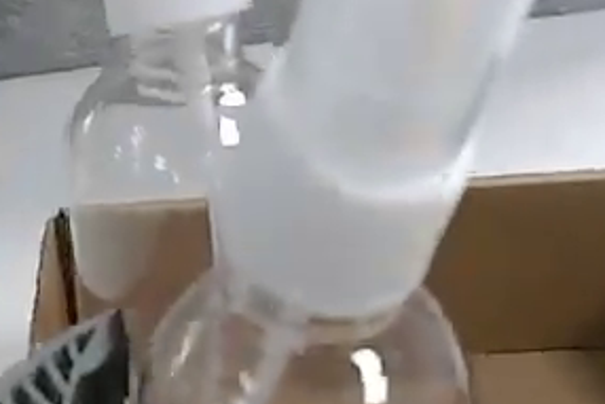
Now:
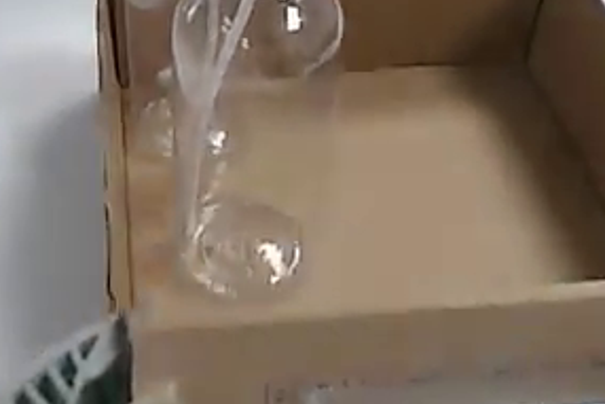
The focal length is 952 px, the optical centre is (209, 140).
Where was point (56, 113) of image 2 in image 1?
out of view
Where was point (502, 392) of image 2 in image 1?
out of view
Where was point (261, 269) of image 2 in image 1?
out of view
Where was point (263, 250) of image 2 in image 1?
out of view
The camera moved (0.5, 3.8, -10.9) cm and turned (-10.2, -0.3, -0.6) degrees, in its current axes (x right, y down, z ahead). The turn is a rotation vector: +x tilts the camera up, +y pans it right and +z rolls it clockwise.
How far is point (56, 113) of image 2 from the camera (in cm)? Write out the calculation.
Same point in image 1: out of view, so can't triangulate
Depth by eye ≈ 33.8 cm
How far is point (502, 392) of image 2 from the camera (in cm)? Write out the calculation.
Same point in image 1: out of view, so can't triangulate
Depth by eye ≈ 24.7 cm
